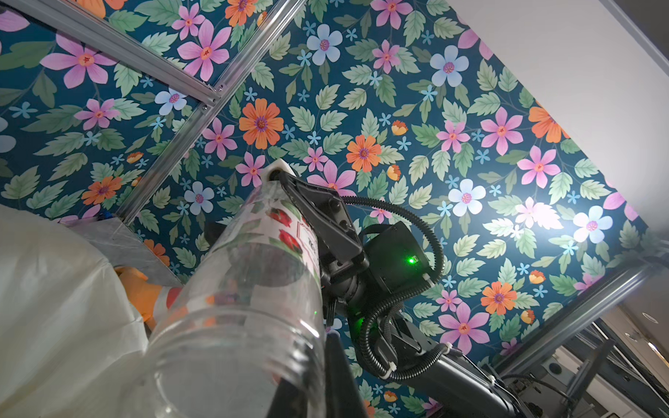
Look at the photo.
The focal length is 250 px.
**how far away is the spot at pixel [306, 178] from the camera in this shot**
66.0 centimetres

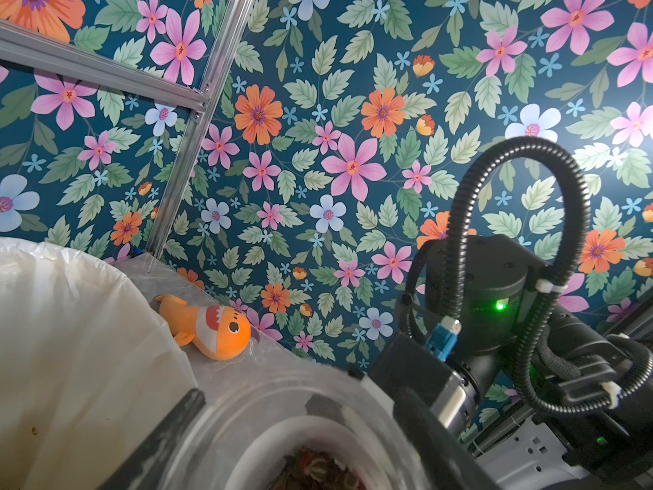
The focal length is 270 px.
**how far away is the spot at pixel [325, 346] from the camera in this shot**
75.9 centimetres

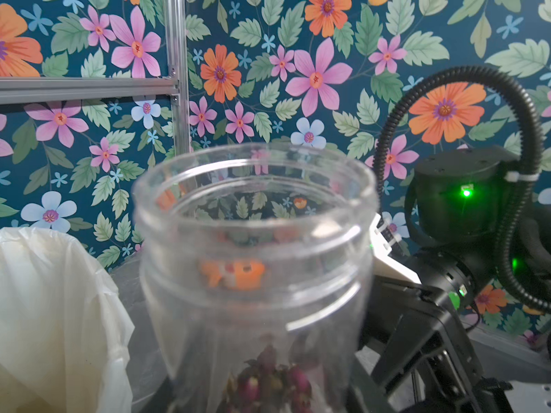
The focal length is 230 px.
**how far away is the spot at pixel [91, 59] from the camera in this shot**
43.4 centimetres

